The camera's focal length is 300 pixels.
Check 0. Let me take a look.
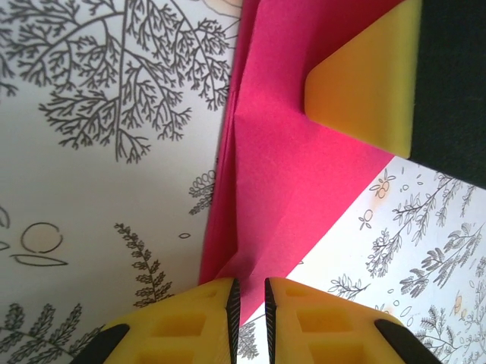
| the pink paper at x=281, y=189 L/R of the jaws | right |
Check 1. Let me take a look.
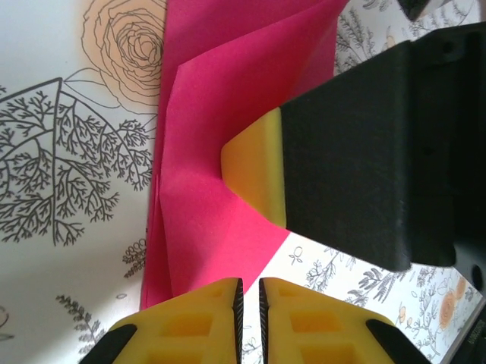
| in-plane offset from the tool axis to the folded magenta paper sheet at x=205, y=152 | 17 mm left, 33 mm up |
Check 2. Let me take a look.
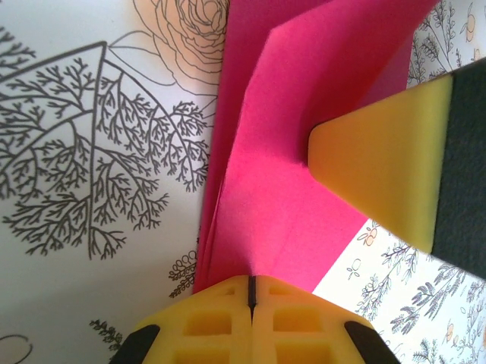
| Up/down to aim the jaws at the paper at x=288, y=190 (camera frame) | up |
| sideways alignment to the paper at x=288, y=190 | 12 mm right |
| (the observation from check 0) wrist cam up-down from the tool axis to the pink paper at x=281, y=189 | 27 mm up |
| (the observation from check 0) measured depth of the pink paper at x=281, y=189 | 99 mm |
